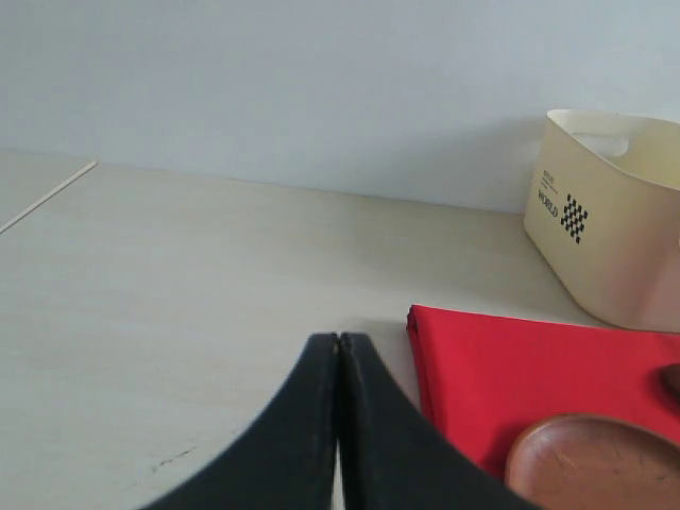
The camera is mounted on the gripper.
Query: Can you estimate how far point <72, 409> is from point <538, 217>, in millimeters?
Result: 480 millimeters
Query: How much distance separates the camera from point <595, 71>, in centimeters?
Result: 57.0 centimeters
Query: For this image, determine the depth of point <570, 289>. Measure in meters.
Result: 0.497 meters
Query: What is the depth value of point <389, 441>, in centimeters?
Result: 7.4 centimeters
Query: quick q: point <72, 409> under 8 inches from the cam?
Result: no
